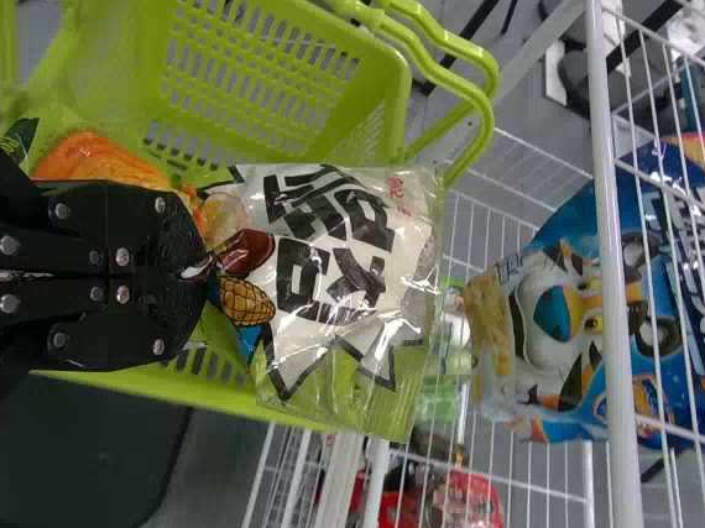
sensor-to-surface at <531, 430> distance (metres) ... 0.483
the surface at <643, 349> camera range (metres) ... 0.375
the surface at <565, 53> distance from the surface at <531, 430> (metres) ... 2.183
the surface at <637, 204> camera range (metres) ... 0.417
